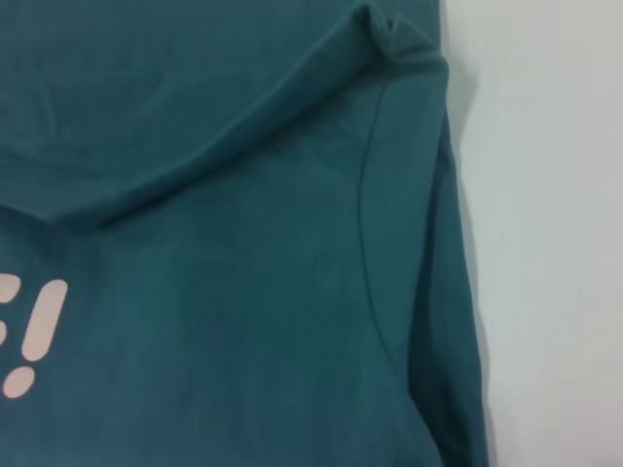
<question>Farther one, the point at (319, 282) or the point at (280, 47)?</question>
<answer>That's the point at (280, 47).</answer>
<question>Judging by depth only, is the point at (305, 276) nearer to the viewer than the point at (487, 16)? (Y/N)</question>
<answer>Y.</answer>
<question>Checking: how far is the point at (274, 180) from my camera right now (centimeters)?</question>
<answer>It's 26.8 centimeters away.</answer>
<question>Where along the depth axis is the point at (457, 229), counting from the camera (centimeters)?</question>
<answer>24.9 centimeters, roughly.</answer>
